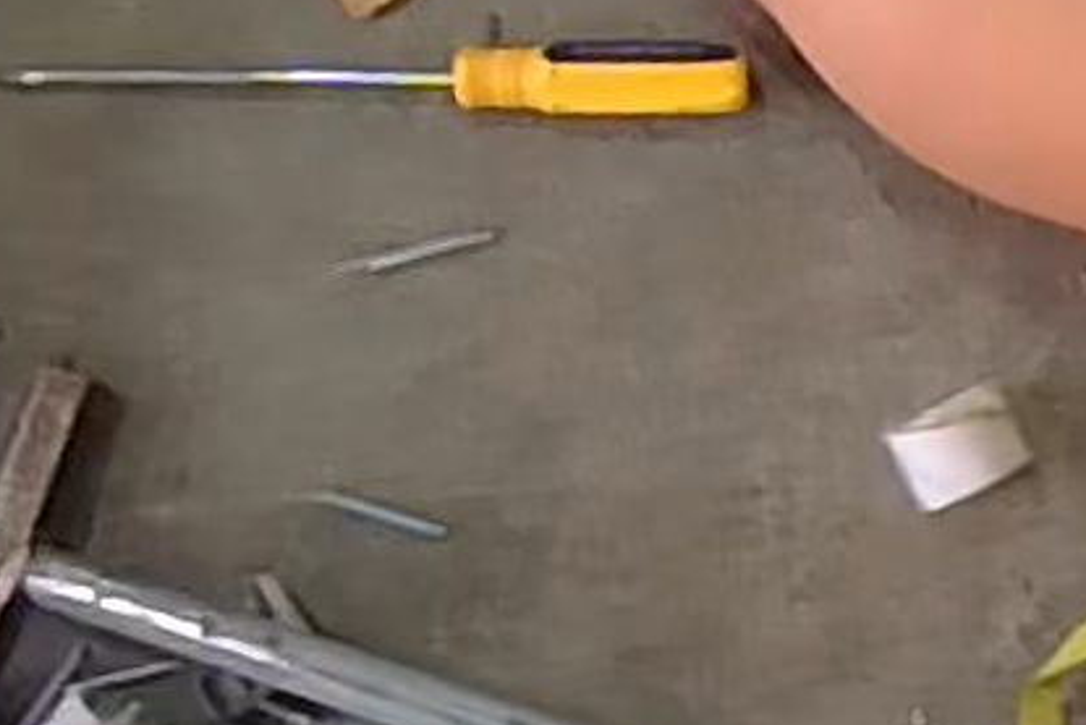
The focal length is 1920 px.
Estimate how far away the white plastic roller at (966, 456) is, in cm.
55.1
